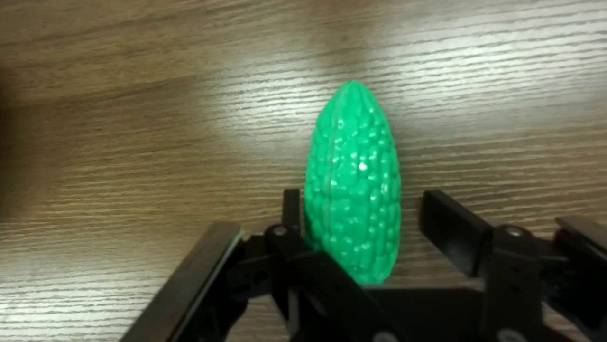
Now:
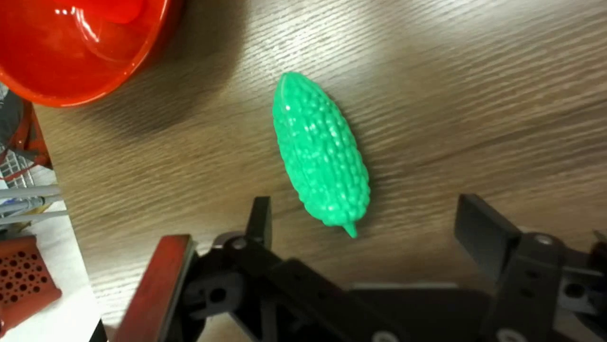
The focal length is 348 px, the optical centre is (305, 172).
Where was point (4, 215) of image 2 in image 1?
out of view
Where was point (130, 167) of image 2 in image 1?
out of view
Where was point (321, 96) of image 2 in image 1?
moved
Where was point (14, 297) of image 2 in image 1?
out of view
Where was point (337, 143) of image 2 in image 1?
moved
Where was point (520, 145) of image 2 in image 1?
out of view
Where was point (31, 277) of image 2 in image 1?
out of view
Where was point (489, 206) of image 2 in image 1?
on the gripper
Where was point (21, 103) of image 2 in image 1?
out of view
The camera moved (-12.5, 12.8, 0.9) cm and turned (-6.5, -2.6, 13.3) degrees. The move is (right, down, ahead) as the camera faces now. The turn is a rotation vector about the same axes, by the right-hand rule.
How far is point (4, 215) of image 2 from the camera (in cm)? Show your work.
Same point in image 1: out of view, so can't triangulate
Depth by eye ≈ 104.9 cm
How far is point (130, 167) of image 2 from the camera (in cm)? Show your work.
Same point in image 1: out of view, so can't triangulate
Depth by eye ≈ 26.2 cm
